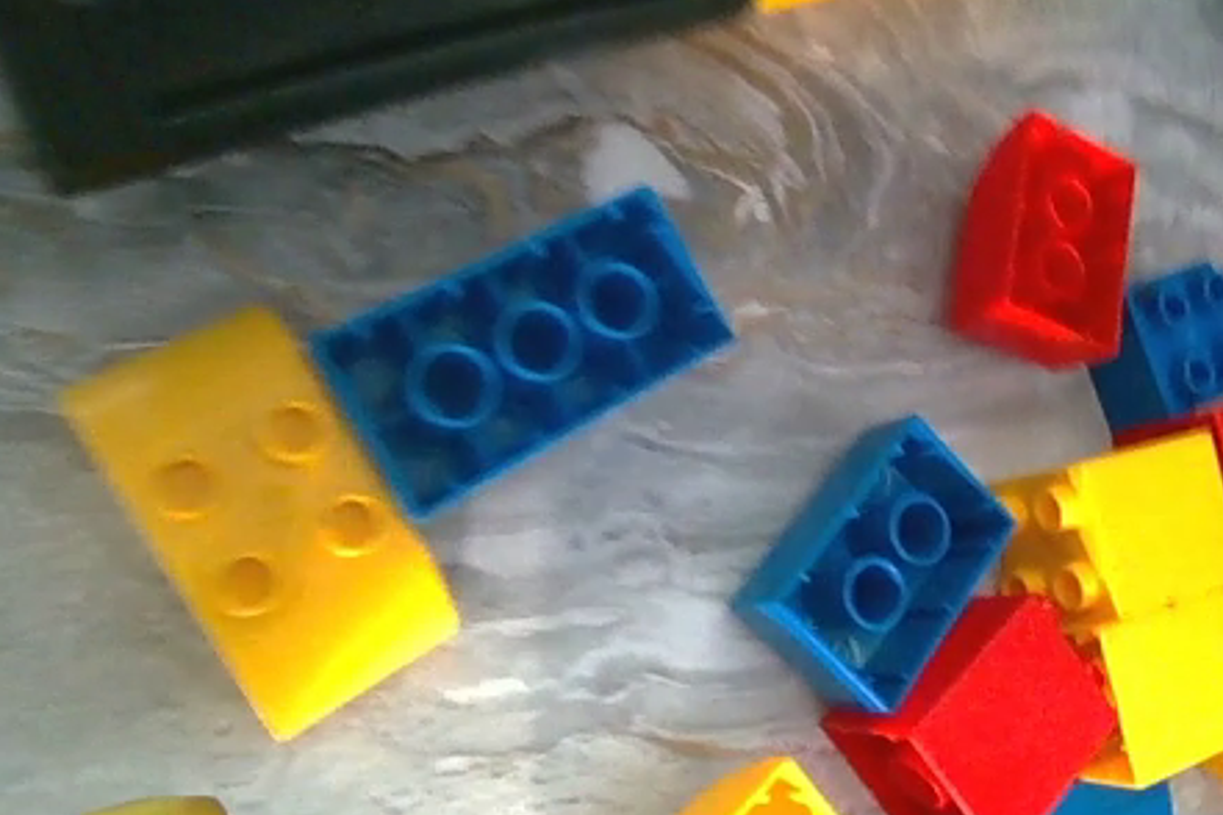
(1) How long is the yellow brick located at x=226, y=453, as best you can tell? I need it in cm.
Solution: 6.0 cm
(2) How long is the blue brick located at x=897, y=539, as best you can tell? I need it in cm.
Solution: 5.0 cm
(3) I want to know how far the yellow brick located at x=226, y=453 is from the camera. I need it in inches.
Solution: 6.2 in
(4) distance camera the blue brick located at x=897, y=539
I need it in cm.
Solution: 21.6 cm
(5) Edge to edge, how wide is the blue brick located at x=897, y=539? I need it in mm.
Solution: 35 mm
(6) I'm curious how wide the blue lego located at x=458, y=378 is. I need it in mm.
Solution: 31 mm
